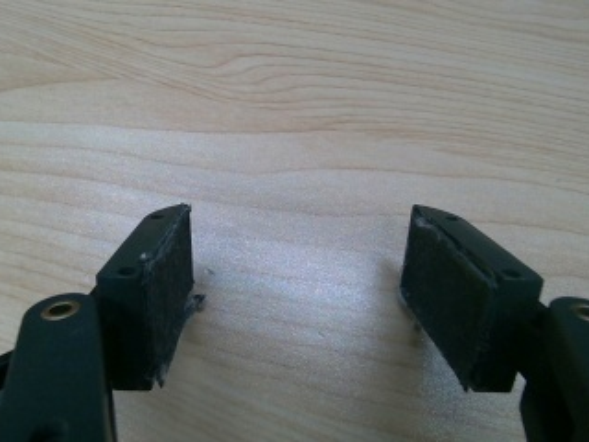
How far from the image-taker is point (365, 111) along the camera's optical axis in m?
0.139

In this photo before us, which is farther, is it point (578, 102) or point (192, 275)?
point (578, 102)

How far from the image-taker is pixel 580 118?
14.3cm

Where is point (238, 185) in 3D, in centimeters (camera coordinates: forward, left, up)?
(12.1, 1.7, 1.1)

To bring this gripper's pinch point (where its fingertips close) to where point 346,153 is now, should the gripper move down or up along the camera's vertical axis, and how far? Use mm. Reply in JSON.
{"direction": "up", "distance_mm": 28}

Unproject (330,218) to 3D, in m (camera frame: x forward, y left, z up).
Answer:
(0.117, -0.010, 0.001)

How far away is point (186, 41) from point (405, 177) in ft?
0.324

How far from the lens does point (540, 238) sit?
118mm

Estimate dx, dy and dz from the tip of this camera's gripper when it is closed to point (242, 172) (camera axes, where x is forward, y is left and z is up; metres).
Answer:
(0.011, 0.017, 0.022)

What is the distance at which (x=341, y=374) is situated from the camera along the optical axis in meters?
0.096

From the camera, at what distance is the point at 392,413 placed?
0.093m

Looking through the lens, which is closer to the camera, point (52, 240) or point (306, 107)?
point (52, 240)

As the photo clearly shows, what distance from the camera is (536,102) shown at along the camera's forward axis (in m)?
0.146

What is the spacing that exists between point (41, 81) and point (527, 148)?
16.9 centimetres

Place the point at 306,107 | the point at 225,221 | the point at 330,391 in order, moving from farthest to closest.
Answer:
the point at 306,107 → the point at 225,221 → the point at 330,391

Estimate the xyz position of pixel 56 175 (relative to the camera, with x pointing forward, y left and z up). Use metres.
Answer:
(0.119, 0.074, 0.014)

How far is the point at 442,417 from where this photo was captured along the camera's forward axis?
0.093 m

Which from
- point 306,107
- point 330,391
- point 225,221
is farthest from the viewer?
point 306,107

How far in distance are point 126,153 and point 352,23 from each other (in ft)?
0.342

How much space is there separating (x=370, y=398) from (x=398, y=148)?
0.076 m

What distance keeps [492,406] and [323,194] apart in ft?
0.223

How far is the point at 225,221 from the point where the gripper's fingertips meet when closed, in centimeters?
2.2

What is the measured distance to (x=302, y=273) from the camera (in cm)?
10.8

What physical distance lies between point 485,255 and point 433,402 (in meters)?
0.042

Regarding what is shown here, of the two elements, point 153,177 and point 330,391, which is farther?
point 153,177

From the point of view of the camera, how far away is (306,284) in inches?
4.20

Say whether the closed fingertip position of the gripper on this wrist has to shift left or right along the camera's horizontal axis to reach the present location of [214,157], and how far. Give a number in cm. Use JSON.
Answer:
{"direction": "left", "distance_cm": 2.6}
